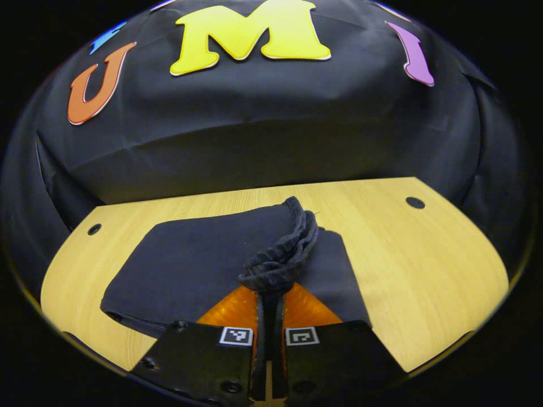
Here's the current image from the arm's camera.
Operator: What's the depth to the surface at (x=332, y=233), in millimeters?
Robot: roughly 237mm
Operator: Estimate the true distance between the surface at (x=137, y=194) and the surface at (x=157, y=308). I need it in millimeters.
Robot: roughly 418mm
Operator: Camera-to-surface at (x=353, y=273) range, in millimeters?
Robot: roughly 170mm
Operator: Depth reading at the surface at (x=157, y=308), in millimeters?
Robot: roughly 134mm
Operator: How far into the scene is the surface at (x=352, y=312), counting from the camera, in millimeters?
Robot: roughly 122mm
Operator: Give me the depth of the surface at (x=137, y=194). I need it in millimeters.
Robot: roughly 418mm
